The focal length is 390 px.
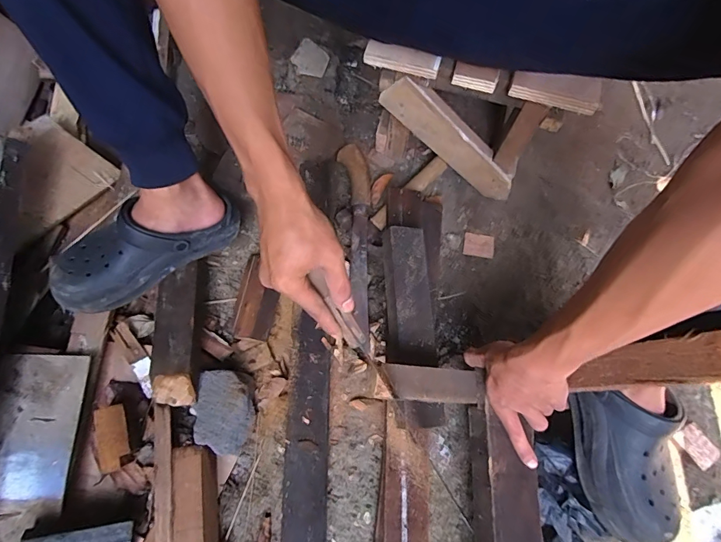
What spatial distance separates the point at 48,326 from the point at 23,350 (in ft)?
0.23

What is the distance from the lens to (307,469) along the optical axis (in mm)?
546

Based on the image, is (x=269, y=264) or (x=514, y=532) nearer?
(x=269, y=264)

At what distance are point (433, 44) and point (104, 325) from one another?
1.958ft

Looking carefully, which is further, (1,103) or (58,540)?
(1,103)

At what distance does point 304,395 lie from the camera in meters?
0.58

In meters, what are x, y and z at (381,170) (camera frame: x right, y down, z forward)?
(0.041, -0.192, 0.758)

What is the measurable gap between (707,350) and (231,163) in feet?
2.40

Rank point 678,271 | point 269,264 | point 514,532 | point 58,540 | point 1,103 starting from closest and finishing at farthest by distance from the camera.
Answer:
point 678,271
point 269,264
point 514,532
point 58,540
point 1,103

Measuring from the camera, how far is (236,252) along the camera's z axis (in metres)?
0.69

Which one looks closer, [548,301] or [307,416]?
[307,416]

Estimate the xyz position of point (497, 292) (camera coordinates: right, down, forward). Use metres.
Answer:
(0.249, 0.039, 0.713)

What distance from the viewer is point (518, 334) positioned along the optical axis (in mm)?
693

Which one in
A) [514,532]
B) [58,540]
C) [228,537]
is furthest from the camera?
[228,537]

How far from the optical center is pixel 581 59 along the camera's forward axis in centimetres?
37.7

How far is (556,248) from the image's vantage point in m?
0.72

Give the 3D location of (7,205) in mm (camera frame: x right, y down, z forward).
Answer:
(-506, -93, 565)

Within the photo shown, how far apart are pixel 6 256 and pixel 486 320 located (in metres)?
0.74

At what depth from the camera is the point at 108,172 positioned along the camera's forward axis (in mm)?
673

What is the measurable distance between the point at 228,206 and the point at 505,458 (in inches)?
20.23

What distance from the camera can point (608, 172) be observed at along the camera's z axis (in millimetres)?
797

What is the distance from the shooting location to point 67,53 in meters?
0.41

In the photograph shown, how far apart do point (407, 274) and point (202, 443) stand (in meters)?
0.36
